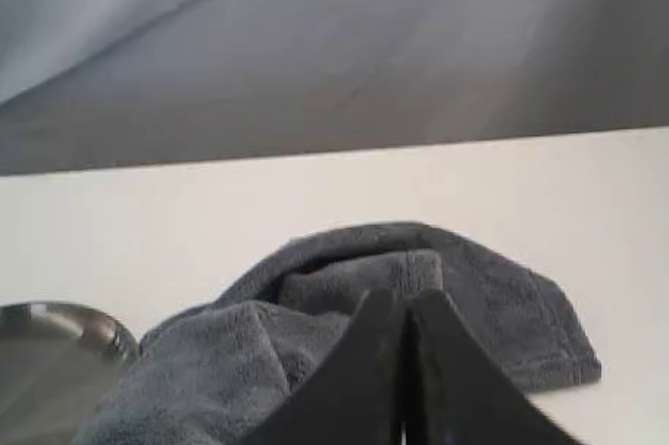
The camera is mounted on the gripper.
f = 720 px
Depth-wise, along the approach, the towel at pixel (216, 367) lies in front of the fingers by 23 cm.
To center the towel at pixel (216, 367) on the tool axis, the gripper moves 10 cm to the left and 16 cm down.
